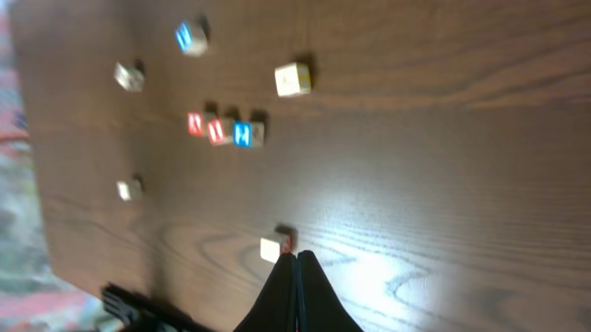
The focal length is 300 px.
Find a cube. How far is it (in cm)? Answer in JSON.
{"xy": [249, 130], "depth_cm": 39.1}
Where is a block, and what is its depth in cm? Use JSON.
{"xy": [292, 74], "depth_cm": 34.7}
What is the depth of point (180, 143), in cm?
51.1
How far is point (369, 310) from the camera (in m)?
0.375
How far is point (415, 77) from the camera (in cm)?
30.6
